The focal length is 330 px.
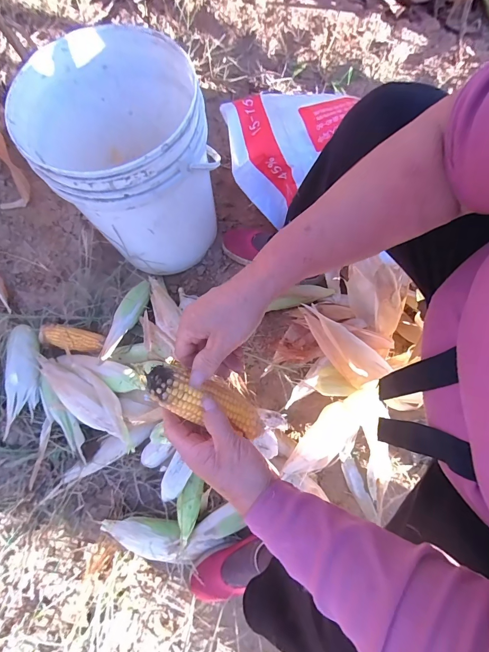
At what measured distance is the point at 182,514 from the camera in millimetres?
663

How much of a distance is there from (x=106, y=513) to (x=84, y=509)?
4.6 cm

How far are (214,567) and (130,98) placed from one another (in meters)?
0.955

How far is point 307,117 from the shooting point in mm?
637

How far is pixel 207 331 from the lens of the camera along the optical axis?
1.052 feet

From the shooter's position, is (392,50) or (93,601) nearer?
(93,601)

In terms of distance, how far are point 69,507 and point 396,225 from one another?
2.585 feet

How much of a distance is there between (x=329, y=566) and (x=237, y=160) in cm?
69.8

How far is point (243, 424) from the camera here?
0.363m

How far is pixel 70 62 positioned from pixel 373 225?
635 mm

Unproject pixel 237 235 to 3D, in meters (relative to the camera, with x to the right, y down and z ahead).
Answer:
(-0.018, -0.222, 0.806)

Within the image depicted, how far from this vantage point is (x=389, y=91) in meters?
0.365

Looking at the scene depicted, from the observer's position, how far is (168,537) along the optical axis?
66.1cm

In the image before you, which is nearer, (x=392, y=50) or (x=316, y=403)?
(x=316, y=403)

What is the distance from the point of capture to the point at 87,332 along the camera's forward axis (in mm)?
789

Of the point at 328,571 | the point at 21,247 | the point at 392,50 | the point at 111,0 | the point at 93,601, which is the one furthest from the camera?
the point at 111,0

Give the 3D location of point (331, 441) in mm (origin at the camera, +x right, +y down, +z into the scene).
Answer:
(185, 246, 702)

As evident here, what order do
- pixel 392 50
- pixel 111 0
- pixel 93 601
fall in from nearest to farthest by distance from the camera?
1. pixel 93 601
2. pixel 392 50
3. pixel 111 0

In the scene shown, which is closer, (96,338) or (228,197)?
(96,338)

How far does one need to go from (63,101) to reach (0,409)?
2.122 feet

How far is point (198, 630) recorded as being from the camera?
26.76 inches

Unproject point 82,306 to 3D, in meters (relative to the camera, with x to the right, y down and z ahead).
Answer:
(-0.393, -0.048, 0.790)

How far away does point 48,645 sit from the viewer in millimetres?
641
